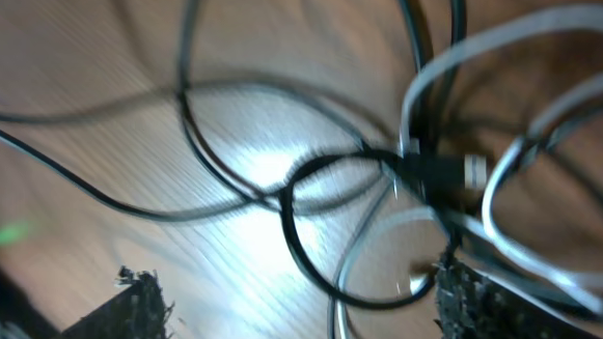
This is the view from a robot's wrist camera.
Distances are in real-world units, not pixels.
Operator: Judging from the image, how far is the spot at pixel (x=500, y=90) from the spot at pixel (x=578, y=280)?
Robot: 100 millimeters.
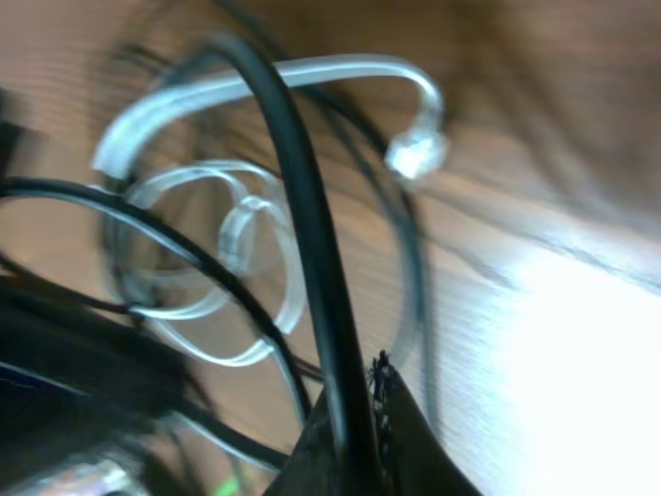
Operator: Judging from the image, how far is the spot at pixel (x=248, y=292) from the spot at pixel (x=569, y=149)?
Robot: 200 millimeters.
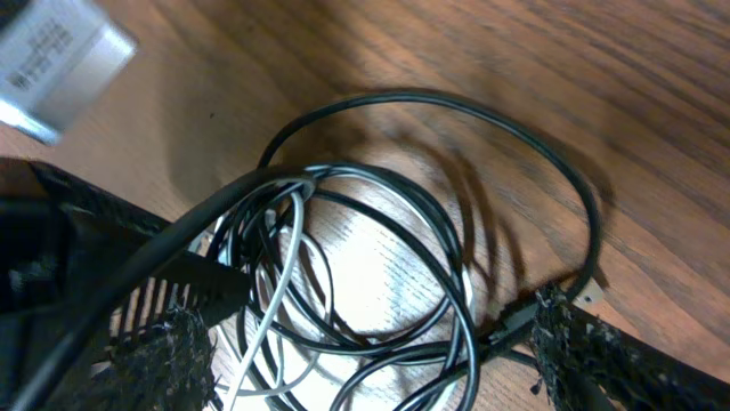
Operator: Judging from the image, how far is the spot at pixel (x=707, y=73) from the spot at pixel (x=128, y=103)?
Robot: 279 millimeters.
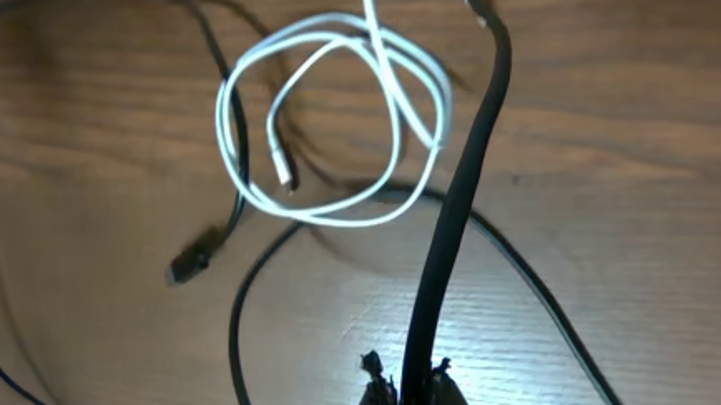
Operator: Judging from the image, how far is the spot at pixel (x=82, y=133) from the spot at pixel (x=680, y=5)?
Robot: 327 millimeters.
